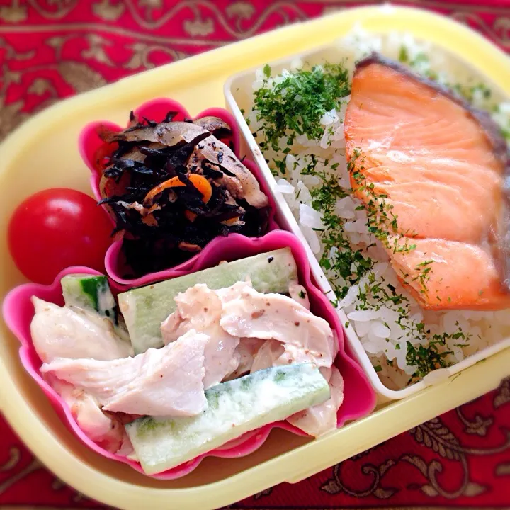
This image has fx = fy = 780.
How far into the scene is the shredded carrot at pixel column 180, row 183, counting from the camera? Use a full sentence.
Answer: The distance between the lens and the shredded carrot at pixel column 180, row 183 is 8.1 in.
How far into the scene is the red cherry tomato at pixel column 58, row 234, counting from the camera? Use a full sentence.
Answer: The distance between the lens and the red cherry tomato at pixel column 58, row 234 is 8.4 in.
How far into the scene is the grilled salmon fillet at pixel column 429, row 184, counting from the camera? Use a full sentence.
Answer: The distance between the lens and the grilled salmon fillet at pixel column 429, row 184 is 8.5 in.
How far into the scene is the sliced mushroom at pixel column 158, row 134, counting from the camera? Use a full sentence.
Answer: The distance between the lens and the sliced mushroom at pixel column 158, row 134 is 8.4 in.
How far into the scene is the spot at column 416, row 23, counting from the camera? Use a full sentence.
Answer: The distance between the lens and the spot at column 416, row 23 is 10.0 in.
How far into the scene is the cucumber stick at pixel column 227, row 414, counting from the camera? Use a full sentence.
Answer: The distance between the lens and the cucumber stick at pixel column 227, row 414 is 7.5 in.
